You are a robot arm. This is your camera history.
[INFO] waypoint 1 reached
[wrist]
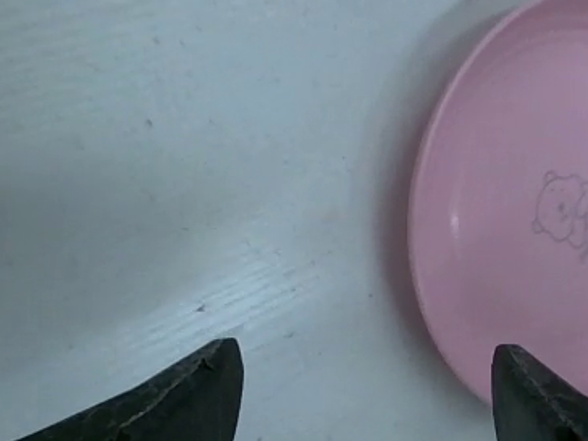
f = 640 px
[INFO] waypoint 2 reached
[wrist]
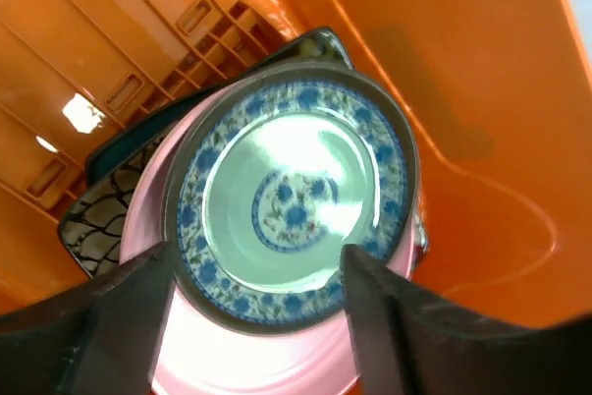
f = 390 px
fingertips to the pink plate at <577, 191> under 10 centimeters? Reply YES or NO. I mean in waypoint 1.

NO

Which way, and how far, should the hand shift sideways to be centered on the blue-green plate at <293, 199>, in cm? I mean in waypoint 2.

Right by 1.7 centimeters

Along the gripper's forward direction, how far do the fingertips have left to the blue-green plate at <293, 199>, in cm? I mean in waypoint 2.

About 5.2 centimeters

